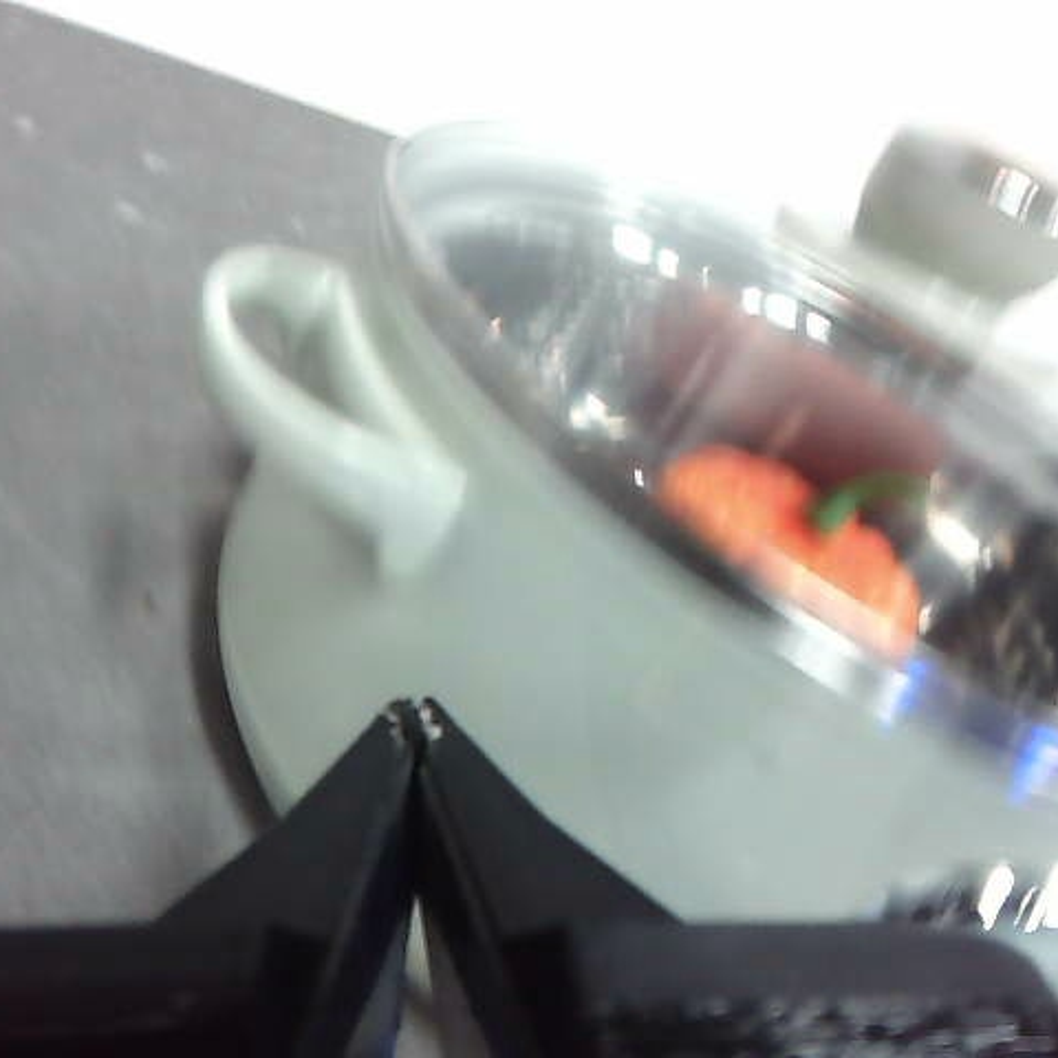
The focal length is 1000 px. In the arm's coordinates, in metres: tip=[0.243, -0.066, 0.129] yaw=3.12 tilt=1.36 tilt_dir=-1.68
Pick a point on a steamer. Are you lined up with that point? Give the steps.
Steamer: at (571, 662)
Spot straight below the gripper: below the picture
Gap right in the picture ~ 0.034 m
Gap up in the picture ~ 0.039 m
Picture right, in the arm's axes = (cos(yaw), sin(yaw)) = (cos(3.12), sin(3.12)) = (-1.000, 0.022)
Picture up, in the arm's axes = (-sin(yaw), cos(yaw)) = (-0.022, -1.000)
Move = gap right * picture right + gap up * picture up = 0.034 * (-1.000, 0.022) + 0.039 * (-0.022, -1.000) = (-0.035, -0.038) m
New position = tip + move = (0.243, -0.066) + (-0.035, -0.038) = (0.208, -0.104) m
Distance to move = sqrt((-0.035)**2 + (-0.038)**2) = 0.052 m
Lined up (within 0.02 m)? 0.052 >= 0.02, so no
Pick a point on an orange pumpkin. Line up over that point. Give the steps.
Orange pumpkin: at (790, 536)
Spot straight below the gripper: below the picture
Gap right in the picture ~ 0.140 m
Gap up in the picture ~ 0.163 m
Picture right, in the arm's axes = (cos(yaw), sin(yaw)) = (cos(3.12), sin(3.12)) = (-1.000, 0.022)
Picture up, in the arm's axes = (-sin(yaw), cos(yaw)) = (-0.022, -1.000)
Move = gap right * picture right + gap up * picture up = 0.140 * (-1.000, 0.022) + 0.163 * (-0.022, -1.000) = (-0.144, -0.160) m
New position = tip + move = (0.243, -0.066) + (-0.144, -0.160) = (0.099, -0.226) m
Distance to move = sqrt((-0.144)**2 + (-0.160)**2) = 0.215 m
Lined up before the move (within 0.02 m)? 0.215 >= 0.02, so no
